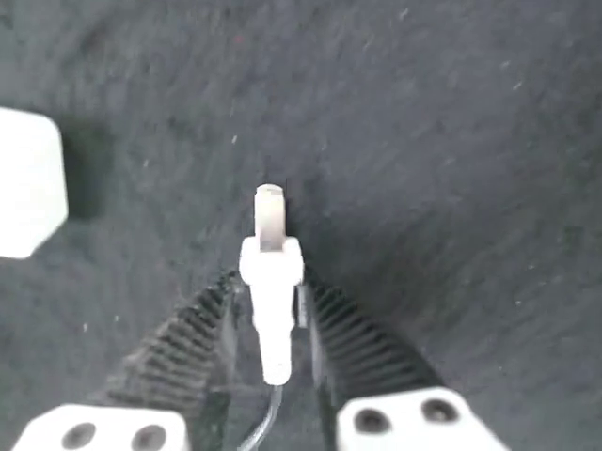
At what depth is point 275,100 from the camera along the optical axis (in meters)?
0.102

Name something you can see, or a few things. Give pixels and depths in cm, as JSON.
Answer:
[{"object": "white socket", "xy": [28, 193], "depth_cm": 9.7}]

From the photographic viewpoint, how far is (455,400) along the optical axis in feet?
0.256

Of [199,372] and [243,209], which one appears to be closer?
[199,372]

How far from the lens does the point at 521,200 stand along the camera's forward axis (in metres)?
0.111

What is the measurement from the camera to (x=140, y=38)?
0.097m

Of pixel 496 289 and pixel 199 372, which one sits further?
pixel 496 289

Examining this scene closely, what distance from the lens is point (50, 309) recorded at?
0.128 meters

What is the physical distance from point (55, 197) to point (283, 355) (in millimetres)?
74

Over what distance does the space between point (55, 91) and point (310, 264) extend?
77 mm

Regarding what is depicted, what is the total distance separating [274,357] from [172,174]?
0.059m

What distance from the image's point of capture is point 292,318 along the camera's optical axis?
0.396 feet

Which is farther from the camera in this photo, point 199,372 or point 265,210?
point 265,210

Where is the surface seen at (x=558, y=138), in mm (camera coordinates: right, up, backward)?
(64, 20, -104)

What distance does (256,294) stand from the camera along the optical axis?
0.379ft

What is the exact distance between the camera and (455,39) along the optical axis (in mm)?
96

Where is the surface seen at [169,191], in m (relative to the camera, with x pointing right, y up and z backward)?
(-0.033, 0.007, -0.112)

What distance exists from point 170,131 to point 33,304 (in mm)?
71
